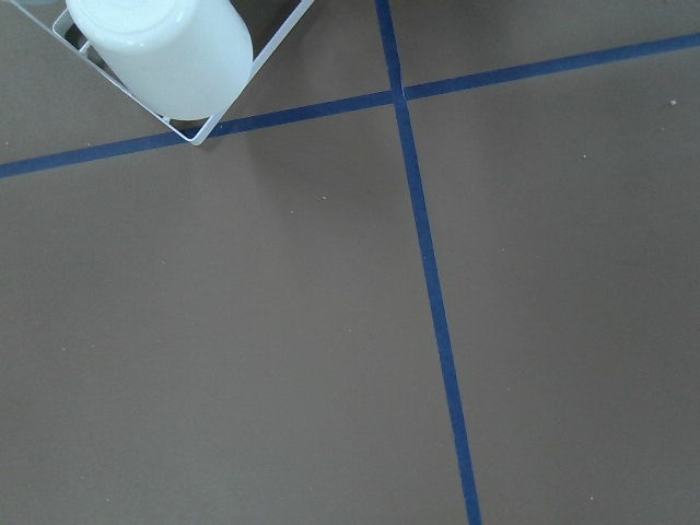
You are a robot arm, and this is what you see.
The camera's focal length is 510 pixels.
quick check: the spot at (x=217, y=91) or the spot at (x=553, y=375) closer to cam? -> spot at (x=217, y=91)
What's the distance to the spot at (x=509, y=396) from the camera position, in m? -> 0.377
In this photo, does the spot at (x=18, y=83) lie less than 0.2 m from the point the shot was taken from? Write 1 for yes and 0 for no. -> 0
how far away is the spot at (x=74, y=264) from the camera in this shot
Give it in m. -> 0.377
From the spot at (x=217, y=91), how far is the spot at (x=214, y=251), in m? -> 0.136
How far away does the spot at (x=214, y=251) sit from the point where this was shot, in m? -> 0.377
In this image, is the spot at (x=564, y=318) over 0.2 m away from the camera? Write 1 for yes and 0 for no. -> 1
